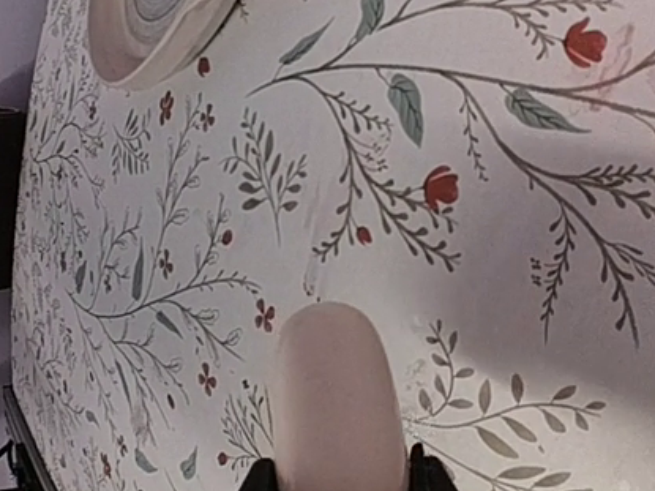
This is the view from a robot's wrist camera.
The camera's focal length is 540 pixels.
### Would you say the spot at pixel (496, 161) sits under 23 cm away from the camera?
Yes

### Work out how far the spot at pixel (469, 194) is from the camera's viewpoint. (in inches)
5.3 in

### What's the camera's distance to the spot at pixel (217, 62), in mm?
225 mm

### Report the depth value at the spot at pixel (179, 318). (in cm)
24.6 cm

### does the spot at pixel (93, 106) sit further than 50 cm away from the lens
No

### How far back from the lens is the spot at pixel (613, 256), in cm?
10.6 cm

